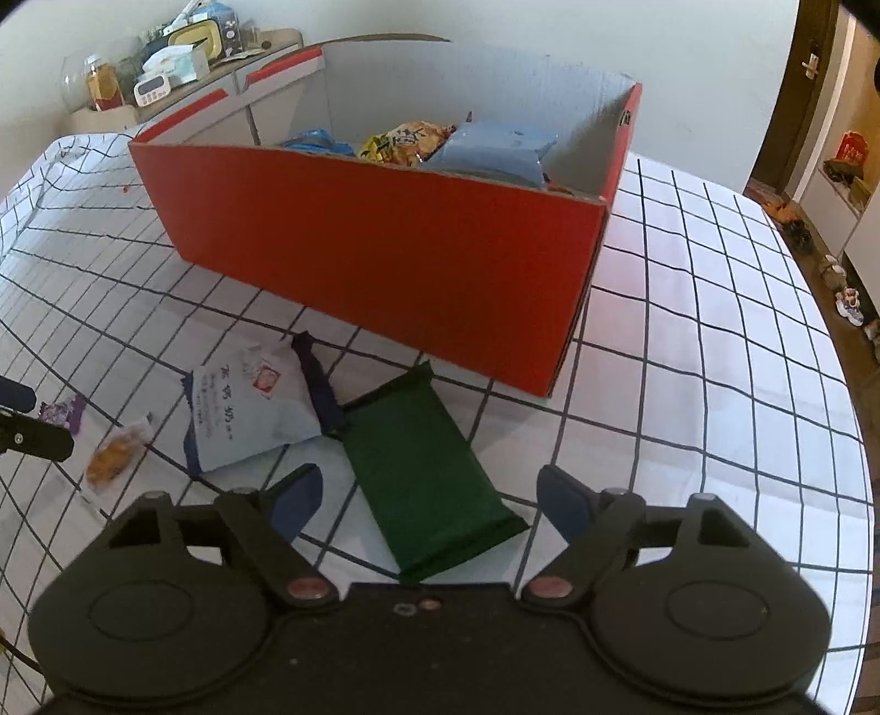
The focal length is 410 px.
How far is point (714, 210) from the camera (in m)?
0.298
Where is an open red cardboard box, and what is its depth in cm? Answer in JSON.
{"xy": [385, 248], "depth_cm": 15.2}
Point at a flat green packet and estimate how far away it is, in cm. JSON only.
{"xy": [424, 473], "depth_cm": 16.2}
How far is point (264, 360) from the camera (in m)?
0.188
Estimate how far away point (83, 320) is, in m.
0.238
